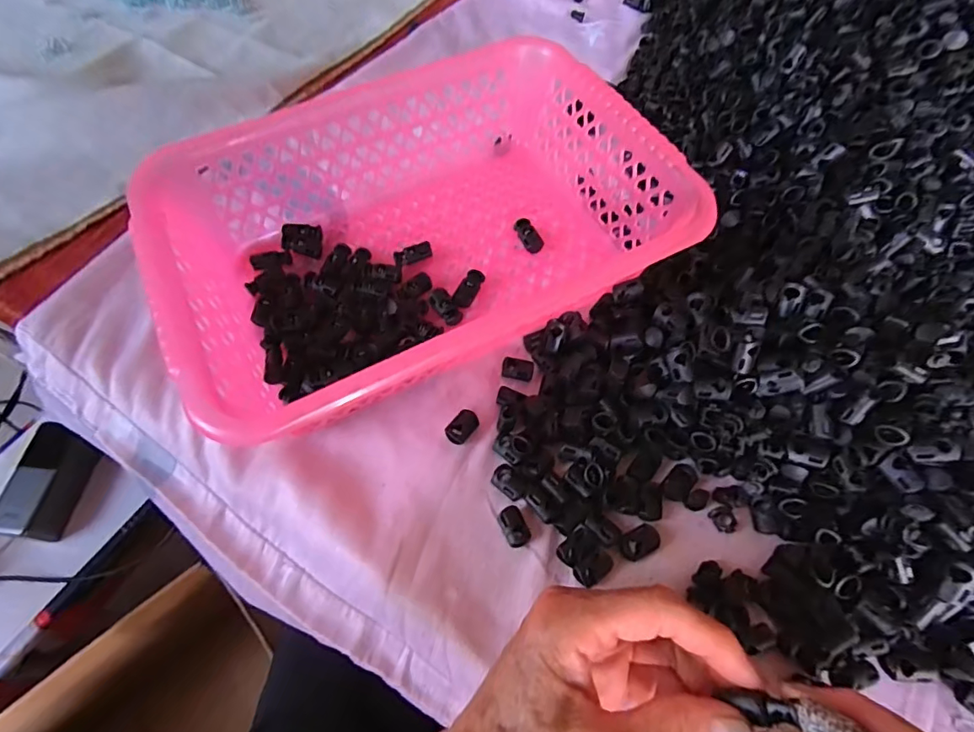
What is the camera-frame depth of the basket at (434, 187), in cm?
32.4
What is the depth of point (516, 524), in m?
0.265
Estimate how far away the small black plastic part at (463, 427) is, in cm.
29.9
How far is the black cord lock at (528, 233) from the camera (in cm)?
37.1
